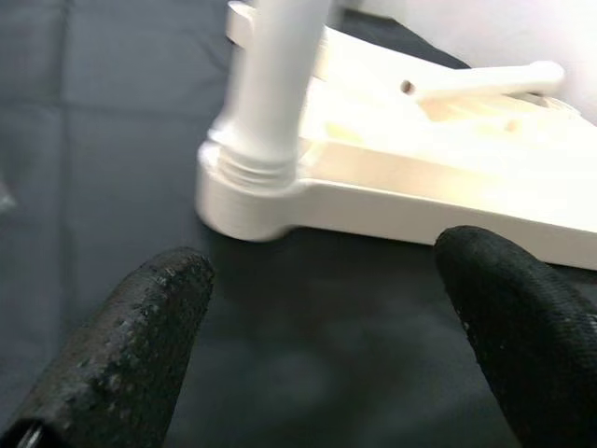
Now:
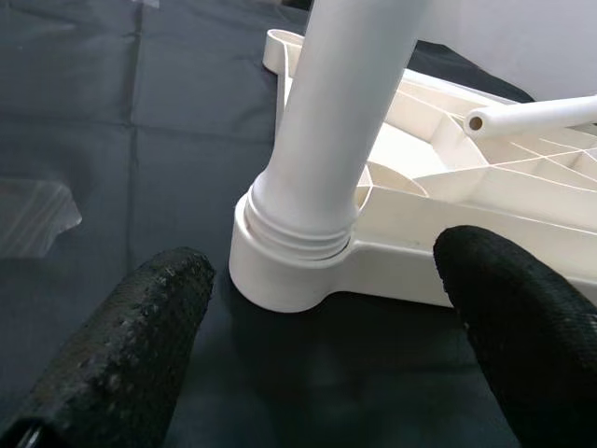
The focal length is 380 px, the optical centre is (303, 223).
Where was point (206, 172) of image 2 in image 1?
[144, 149]
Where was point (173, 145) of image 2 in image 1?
[108, 123]
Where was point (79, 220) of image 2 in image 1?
[13, 203]
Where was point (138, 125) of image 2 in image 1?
[70, 104]
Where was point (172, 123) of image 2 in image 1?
[106, 102]
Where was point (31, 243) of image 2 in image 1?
out of view
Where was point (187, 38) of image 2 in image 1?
[121, 13]
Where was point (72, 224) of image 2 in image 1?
[1, 206]
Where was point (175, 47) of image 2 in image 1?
[108, 22]
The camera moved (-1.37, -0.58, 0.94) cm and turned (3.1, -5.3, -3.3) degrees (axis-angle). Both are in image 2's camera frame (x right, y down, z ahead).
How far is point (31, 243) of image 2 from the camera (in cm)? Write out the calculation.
In image 1: out of view, so can't triangulate
Depth by eye: about 15.4 cm
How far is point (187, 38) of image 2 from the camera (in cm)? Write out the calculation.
In image 1: (121, 13)
Lens distortion: small
Corrected for the turn = (121, 13) rotated by (-3.1, 5.3, 3.3) degrees = (178, 38)
Disparity in x = 178 - 187 = -9 px, too small to triangulate
Depth by eye: about 39.4 cm
